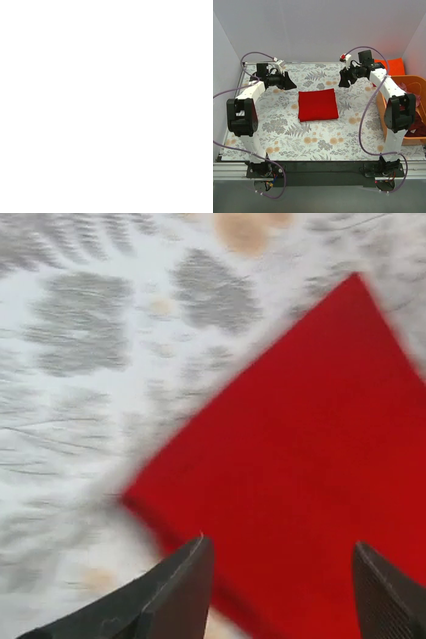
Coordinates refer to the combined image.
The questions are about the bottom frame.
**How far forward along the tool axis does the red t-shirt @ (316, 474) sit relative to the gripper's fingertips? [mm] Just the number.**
132

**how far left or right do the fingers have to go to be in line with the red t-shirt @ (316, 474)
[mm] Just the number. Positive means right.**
+24

